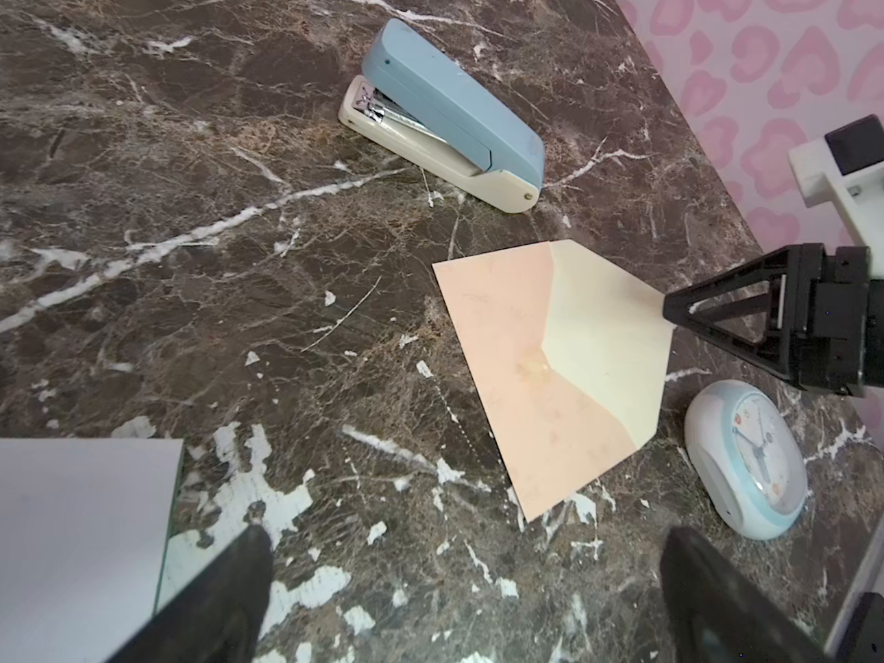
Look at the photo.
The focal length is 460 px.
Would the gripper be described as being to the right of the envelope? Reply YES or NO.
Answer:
NO
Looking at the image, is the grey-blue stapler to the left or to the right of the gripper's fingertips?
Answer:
left
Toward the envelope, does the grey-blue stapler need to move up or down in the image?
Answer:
down
